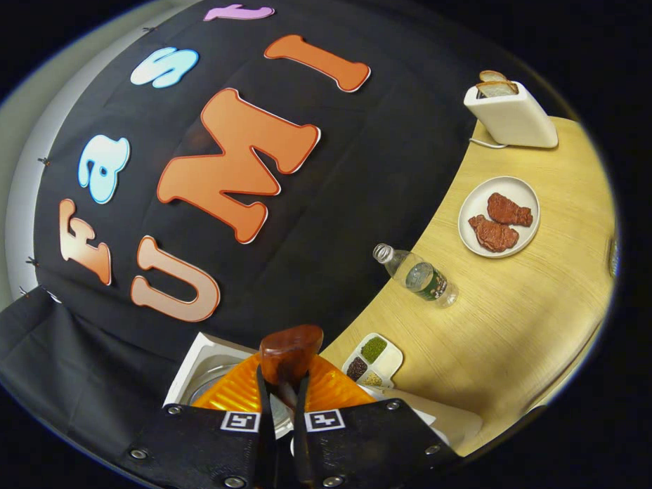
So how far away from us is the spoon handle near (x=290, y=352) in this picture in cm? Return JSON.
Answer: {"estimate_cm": 9}
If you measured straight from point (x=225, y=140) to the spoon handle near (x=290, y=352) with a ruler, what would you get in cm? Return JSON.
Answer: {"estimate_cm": 52}
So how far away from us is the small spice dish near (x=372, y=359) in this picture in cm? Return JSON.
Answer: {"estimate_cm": 46}
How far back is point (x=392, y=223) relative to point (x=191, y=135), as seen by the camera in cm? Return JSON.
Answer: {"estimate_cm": 18}
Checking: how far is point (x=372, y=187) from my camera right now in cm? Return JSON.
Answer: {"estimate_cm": 54}
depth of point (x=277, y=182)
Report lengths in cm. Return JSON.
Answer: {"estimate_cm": 49}
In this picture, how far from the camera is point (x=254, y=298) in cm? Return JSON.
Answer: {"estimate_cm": 59}
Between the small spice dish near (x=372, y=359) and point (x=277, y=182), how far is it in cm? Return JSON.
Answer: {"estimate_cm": 52}
